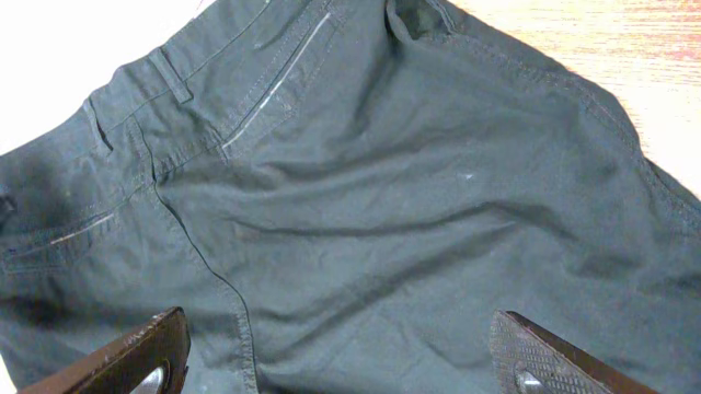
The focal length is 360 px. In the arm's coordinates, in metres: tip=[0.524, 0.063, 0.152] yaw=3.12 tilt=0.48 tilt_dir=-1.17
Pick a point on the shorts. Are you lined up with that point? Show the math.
Shorts: pixel (362, 208)
Where the gripper would land: (394, 248)
Gap right in the picture ≈ -0.024 m
Gap up in the picture ≈ 0.027 m
Picture right, in the arm's axes = (cos(yaw), sin(yaw)) = (cos(3.12), sin(3.12)) = (-1.000, 0.022)
Picture up, in the arm's axes = (-sin(yaw), cos(yaw)) = (-0.022, -1.000)
Move = gap right × picture right + gap up × picture up = -0.024 × (-1.000, 0.022) + 0.027 × (-0.022, -1.000) = (0.023, -0.028) m
New position = tip + move = (0.524, 0.063) + (0.023, -0.028) = (0.547, 0.035) m
Length of the move = √(0.023² + (-0.028)²) = 0.036 m
Lined up (within 0.02 m)? 0.036 ≥ 0.02, so no
